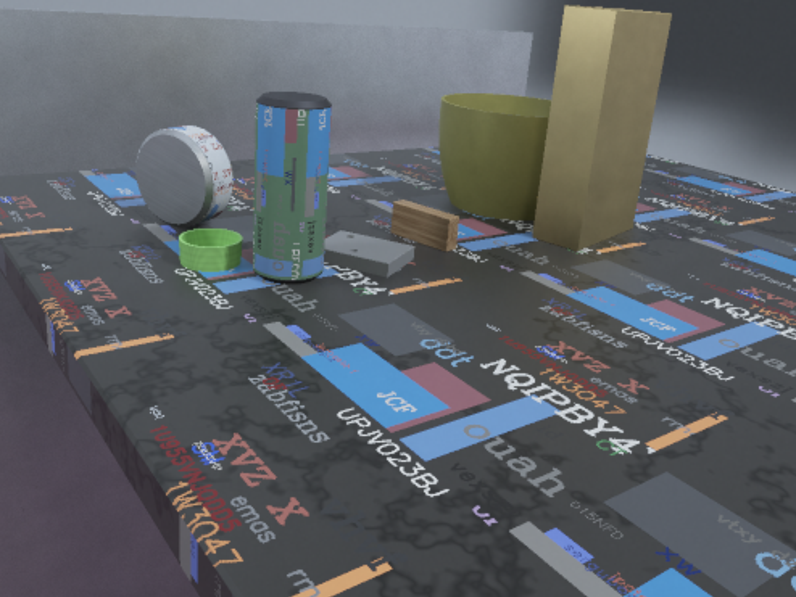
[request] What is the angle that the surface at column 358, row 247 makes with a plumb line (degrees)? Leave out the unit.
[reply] 89
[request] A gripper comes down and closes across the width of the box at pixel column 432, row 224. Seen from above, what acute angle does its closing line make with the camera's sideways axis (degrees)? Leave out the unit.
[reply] 51
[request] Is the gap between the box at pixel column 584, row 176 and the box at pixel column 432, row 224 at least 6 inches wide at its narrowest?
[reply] no
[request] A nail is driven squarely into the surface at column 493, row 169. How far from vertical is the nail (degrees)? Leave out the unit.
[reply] 81
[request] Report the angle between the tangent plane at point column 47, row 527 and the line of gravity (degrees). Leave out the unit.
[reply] 0
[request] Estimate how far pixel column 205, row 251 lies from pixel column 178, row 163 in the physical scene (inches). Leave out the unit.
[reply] 4
